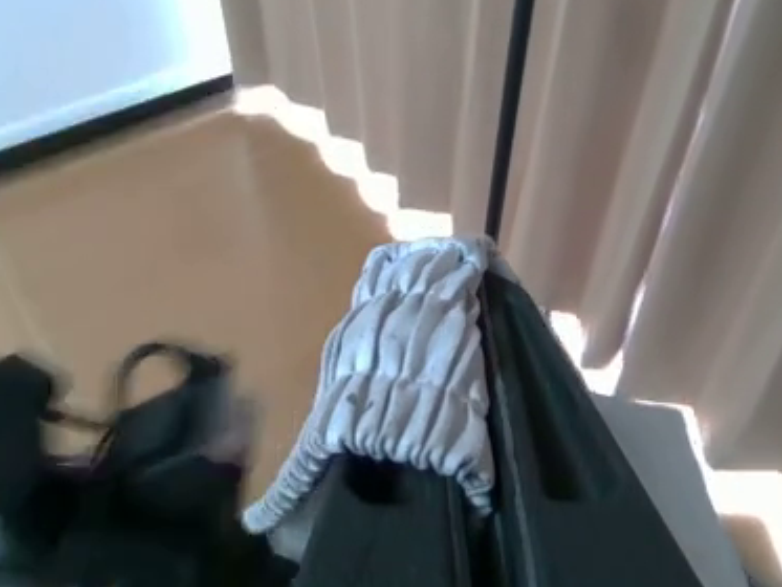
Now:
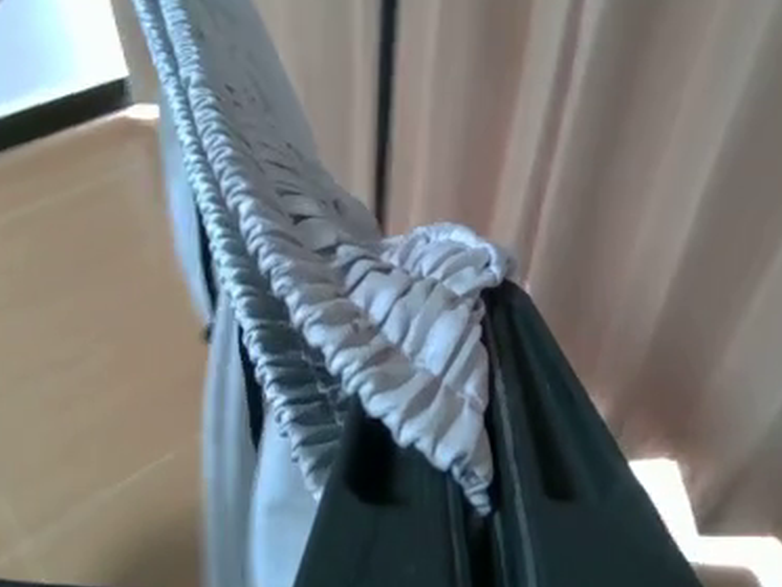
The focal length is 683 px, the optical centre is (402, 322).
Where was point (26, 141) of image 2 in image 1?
[138, 133]
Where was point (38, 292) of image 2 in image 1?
[151, 281]
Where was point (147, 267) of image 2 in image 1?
[253, 260]
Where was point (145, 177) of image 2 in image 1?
[251, 171]
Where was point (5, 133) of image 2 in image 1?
[119, 125]
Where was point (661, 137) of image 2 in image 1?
out of view
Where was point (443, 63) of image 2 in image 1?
[572, 66]
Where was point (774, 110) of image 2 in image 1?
out of view
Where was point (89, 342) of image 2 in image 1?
[198, 332]
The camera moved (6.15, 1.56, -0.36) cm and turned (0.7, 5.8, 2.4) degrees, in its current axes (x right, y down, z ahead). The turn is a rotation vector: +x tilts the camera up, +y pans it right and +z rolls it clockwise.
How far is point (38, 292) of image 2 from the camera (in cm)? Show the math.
Same point in image 1: (151, 281)
Lens distortion: small
Corrected for the turn = (151, 281) rotated by (-0.7, -5.8, -2.4) degrees = (68, 300)
Shift in x = 68 - 38 = 30 px
Pixels from centre = 68 - 402 = -334 px
Depth = (focal length × move right - pixels from centre × move ahead) / shift = (683 × 6.15 - (-334) × (-0.36)) / 30 = (4200.45 - 120.24) / 30 = 4080.21 / 30 = 136.0 cm
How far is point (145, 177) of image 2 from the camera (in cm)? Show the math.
Same point in image 1: (251, 171)
Lens distortion: small
Corrected for the turn = (251, 171) rotated by (-0.7, -5.8, -2.4) degrees = (171, 184)
Shift in x = 171 - 145 = 26 px
Pixels from centre = 171 - 402 = -231 px
Depth = (focal length × move right - pixels from centre × move ahead) / shift = (683 × 6.15 - (-231) × (-0.36)) / 26 = (4200.45 - 83.16) / 26 = 4117.29 / 26 = 158.4 cm
